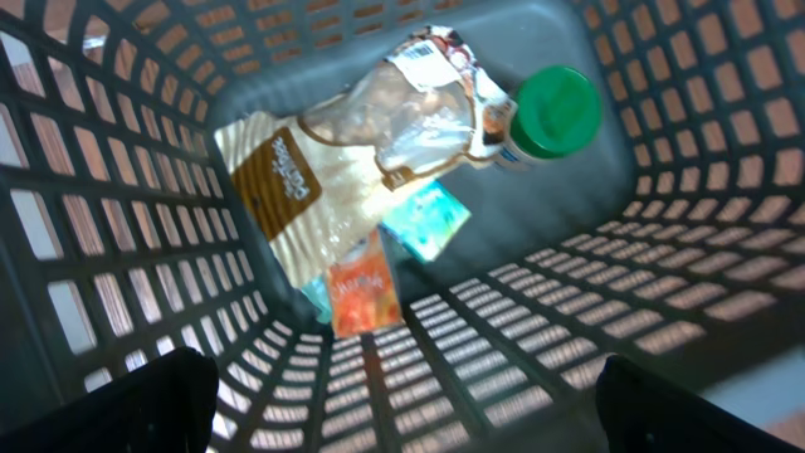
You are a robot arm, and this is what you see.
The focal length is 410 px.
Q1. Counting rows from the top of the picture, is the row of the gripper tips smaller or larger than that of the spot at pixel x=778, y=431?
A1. Smaller.

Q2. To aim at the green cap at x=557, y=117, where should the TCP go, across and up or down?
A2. Right: 11.3 centimetres, then up: 1.3 centimetres.

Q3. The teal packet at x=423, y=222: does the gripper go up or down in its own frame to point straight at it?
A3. Down.

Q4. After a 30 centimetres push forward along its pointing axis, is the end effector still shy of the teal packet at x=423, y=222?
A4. No.

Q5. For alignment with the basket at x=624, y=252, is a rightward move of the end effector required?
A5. Yes.

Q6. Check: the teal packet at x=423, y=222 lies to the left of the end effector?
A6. No.

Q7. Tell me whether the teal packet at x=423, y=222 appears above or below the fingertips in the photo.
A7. Above.

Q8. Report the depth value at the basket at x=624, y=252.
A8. 29.8 centimetres.

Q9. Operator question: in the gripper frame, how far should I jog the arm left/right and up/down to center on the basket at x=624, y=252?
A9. Right: 16.2 centimetres, then down: 7.5 centimetres.

